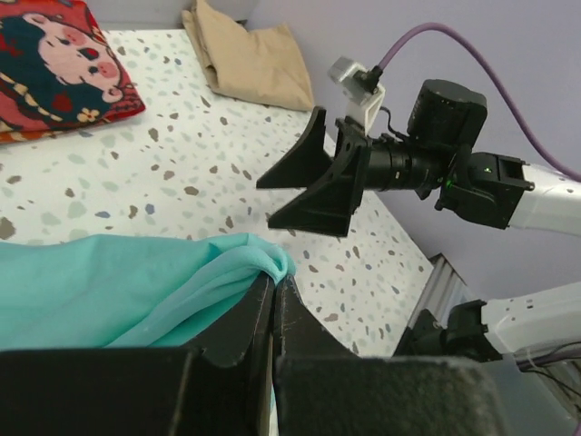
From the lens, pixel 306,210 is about 34.7 centimetres away.
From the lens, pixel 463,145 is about 36.3 centimetres away.
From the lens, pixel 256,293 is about 11.3 centimetres away.
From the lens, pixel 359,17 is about 72.4 centimetres away.
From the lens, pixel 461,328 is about 53.2 centimetres away.
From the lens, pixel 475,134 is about 35.5 centimetres away.
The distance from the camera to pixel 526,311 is 47.8 centimetres.
